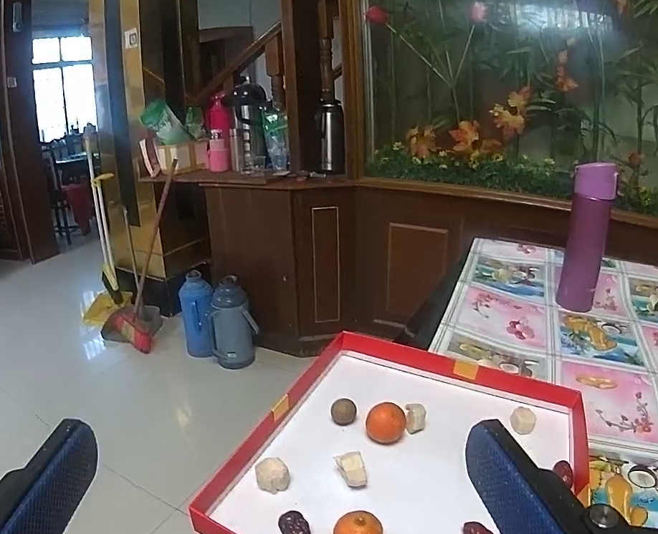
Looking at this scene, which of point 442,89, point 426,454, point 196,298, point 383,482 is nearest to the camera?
point 383,482

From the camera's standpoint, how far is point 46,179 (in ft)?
10.229

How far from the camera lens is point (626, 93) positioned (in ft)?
3.896

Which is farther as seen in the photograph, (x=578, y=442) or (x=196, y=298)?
(x=196, y=298)

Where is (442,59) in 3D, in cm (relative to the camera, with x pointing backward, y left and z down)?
(-143.6, -42.2, -74.6)

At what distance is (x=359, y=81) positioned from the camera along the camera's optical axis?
1.542 m

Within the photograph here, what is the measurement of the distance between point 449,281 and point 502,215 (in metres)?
0.887

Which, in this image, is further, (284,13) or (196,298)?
(196,298)

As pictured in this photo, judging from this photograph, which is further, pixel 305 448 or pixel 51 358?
pixel 51 358

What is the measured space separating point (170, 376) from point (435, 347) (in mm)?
1498

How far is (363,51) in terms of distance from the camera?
1.515 meters

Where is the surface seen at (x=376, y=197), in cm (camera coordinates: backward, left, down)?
(-163.7, -18.0, -25.8)

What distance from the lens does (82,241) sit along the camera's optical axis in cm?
359.4

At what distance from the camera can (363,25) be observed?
4.868 feet

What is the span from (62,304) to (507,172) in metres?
2.494

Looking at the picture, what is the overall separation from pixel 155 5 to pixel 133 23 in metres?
0.155

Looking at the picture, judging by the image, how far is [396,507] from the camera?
11.14 inches

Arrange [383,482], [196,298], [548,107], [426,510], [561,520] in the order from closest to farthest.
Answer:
1. [561,520]
2. [426,510]
3. [383,482]
4. [548,107]
5. [196,298]

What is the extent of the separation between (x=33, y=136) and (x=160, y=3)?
1.935m

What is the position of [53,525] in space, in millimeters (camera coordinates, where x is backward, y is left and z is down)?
(-69, 58, 55)

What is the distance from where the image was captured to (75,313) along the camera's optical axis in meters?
2.246

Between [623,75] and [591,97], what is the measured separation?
0.514ft

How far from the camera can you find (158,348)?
1.932 meters
